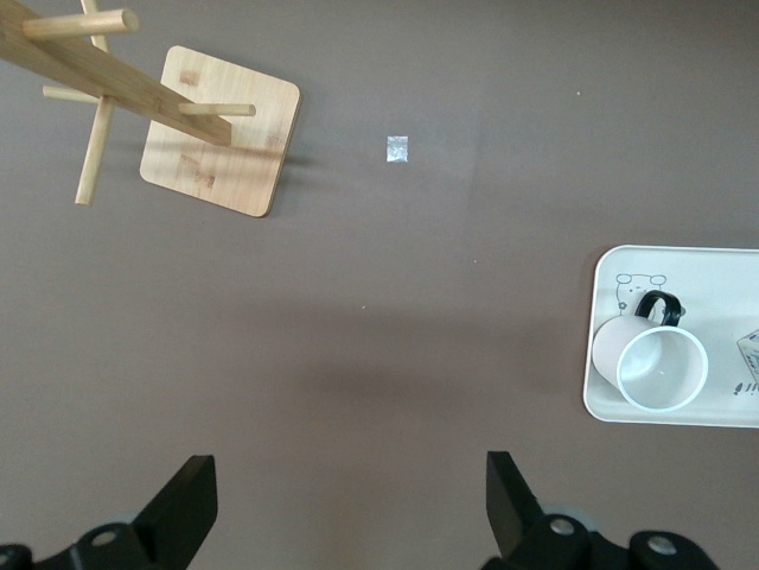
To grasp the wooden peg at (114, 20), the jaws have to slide left.
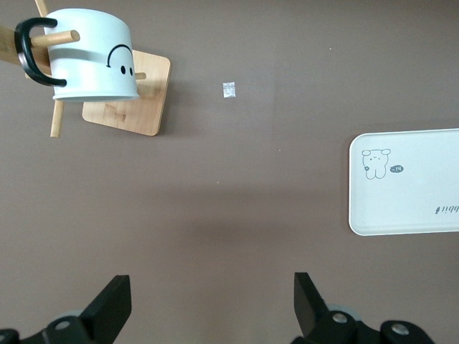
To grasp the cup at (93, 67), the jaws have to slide left.
